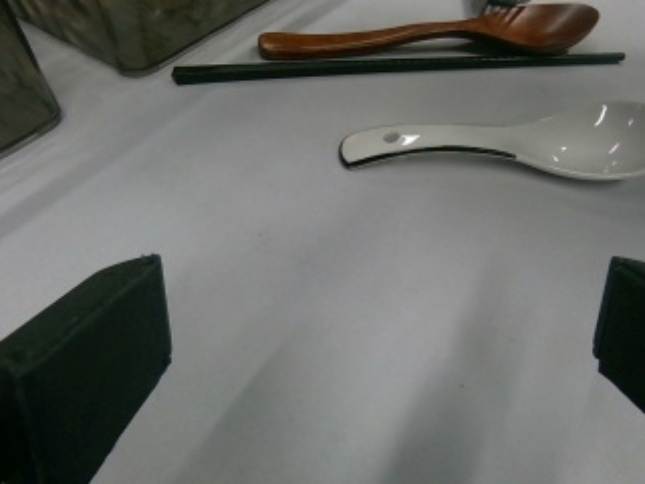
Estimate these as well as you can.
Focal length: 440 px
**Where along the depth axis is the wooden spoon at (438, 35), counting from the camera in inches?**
8.8in.

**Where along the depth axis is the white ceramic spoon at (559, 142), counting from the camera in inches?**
6.9in.

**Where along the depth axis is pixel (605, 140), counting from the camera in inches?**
6.9in.

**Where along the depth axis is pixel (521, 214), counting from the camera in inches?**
6.5in.

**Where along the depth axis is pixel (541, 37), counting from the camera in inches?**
8.7in.

